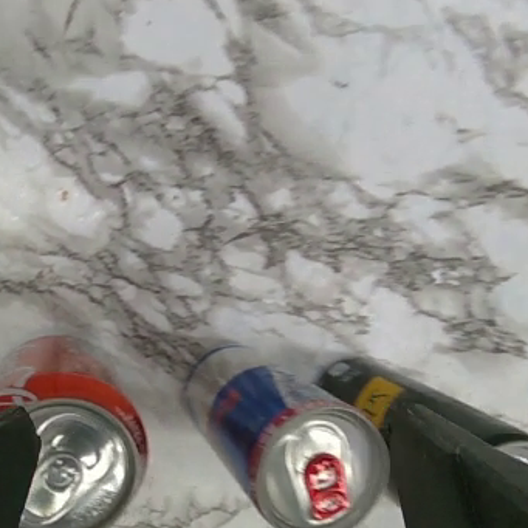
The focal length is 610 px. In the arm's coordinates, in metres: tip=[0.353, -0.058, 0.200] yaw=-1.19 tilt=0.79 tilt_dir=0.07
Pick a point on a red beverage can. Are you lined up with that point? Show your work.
Red beverage can: pixel (89, 426)
Where the gripper would land, going straight down: (120, 335)
Gap right in the picture ≈ -0.025 m
Gap up in the picture ≈ -0.018 m
Picture right, in the arm's axes = (cos(yaw), sin(yaw)) = (cos(-1.19), sin(-1.19)) = (0.372, -0.928)
Picture up, in the arm's axes = (-sin(yaw), cos(yaw)) = (0.928, 0.372)
Move = gap right * picture right + gap up * picture up = -0.025 * (0.372, -0.928) + (-0.018) * (0.928, 0.372) = (-0.026, 0.017) m
New position = tip + move = (0.353, -0.058) + (-0.026, 0.017) = (0.327, -0.041) m
Length of the move = sqrt((-0.026)^2 + 0.017^2) = 0.031 m
Lined up (within 0.02 m)? 0.031 >= 0.02, so no
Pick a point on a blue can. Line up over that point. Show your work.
Blue can: pixel (305, 454)
Where the gripper would land, going straight down: (120, 335)
Gap right in the picture ≈ 0.047 m
Gap up in the picture ≈ -0.030 m
Picture right, in the arm's axes = (cos(yaw), sin(yaw)) = (cos(-1.19), sin(-1.19)) = (0.372, -0.928)
Picture up, in the arm's axes = (-sin(yaw), cos(yaw)) = (0.928, 0.372)
Move = gap right * picture right + gap up * picture up = 0.047 * (0.372, -0.928) + (-0.030) * (0.928, 0.372) = (-0.010, -0.055) m
New position = tip + move = (0.353, -0.058) + (-0.010, -0.055) = (0.343, -0.113) m
Length of the move = sqrt((-0.010)^2 + (-0.055)^2) = 0.056 m
Lined up before moving (within 0.02 m)? 0.056 >= 0.02, so no
